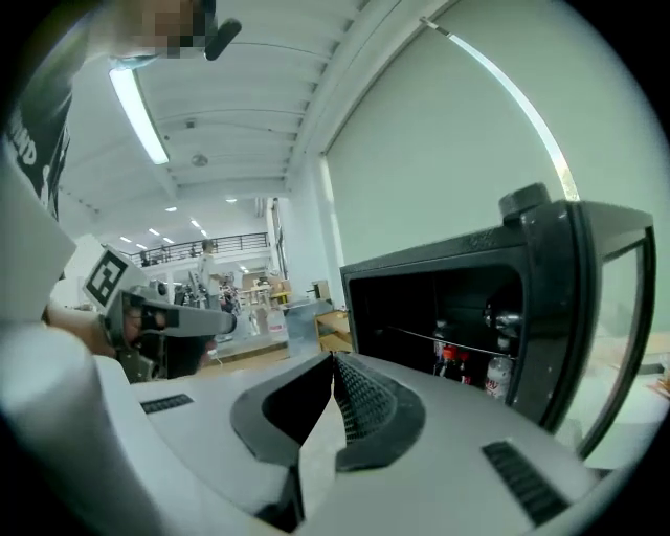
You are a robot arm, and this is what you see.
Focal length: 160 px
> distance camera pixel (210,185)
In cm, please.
Close to 215.8 cm.
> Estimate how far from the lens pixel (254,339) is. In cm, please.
Maybe 235.7 cm.
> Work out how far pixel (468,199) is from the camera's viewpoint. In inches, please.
The depth is 25.2 in.
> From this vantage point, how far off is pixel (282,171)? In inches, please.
The depth is 98.1 in.
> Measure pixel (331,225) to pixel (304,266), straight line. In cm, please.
Best guess: 88.2 cm.
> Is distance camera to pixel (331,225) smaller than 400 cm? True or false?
True.
